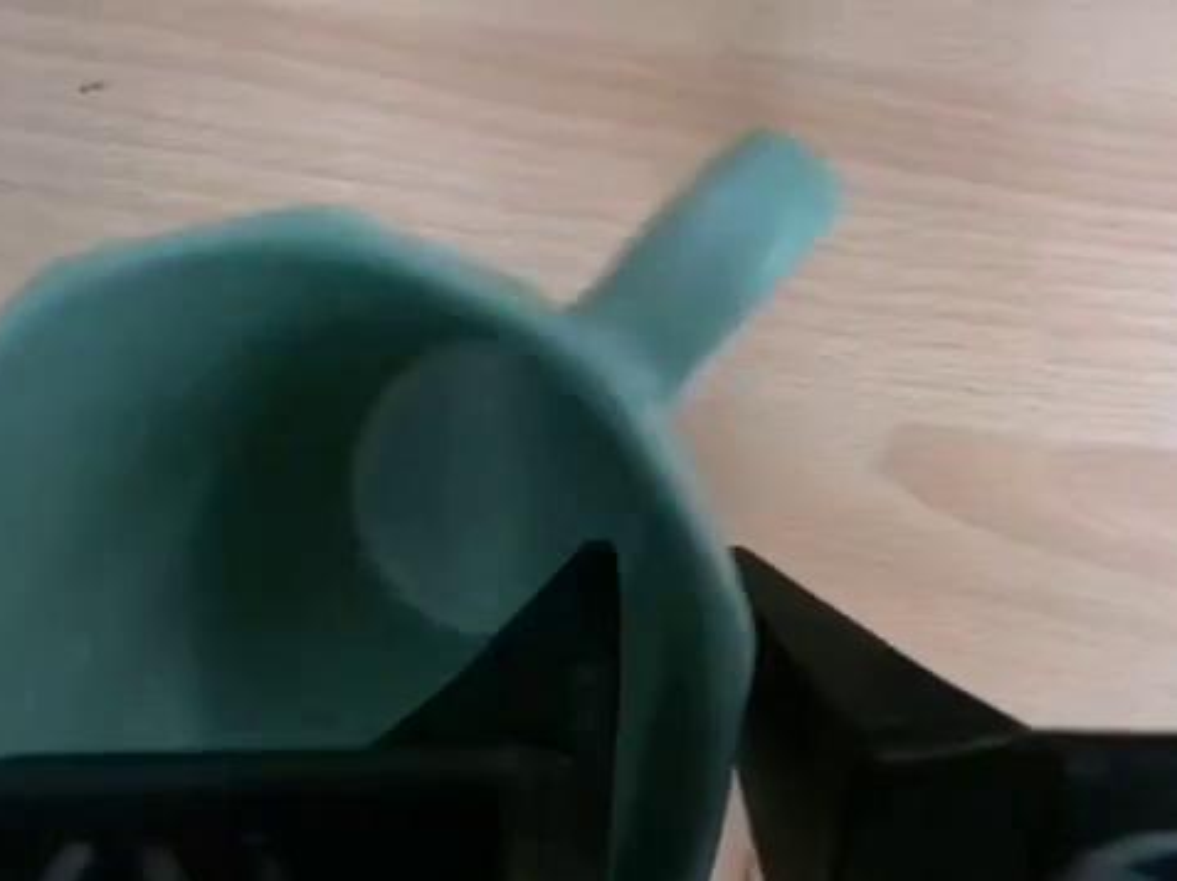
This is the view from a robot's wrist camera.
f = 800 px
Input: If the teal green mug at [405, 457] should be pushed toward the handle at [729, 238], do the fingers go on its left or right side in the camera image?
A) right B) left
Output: B) left
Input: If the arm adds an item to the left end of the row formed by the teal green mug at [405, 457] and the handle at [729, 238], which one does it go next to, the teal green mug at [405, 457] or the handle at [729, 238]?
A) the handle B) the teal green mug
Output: B) the teal green mug
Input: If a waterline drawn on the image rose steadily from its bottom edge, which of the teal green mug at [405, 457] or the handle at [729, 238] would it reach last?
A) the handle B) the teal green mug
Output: A) the handle
